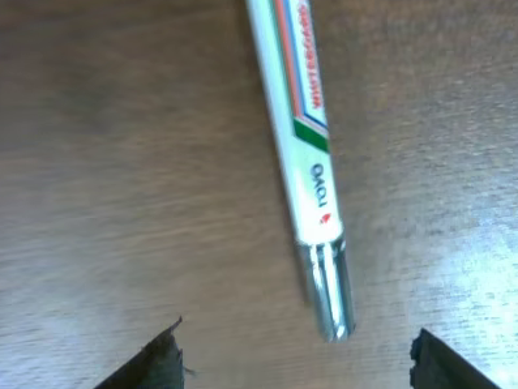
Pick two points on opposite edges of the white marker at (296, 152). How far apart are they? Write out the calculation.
Actual size ~ 1.5 cm
Edge pixels: (279, 156), (327, 146)
Size in pixels = sqrt((327 - 279)**2 + (156 - 146)**2) = 49 px
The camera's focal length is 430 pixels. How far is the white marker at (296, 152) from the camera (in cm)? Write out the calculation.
Depth = focal length * actual size / size in pixels = 430 * 1.5 / 49 = 13.2 cm
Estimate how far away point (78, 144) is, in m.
0.141
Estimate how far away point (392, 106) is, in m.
0.133
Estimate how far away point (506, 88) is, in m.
0.130
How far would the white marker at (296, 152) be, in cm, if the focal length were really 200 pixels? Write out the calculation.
Depth = focal length * actual size / size in pixels = 200 * 1.5 / 49 = 6.1 cm
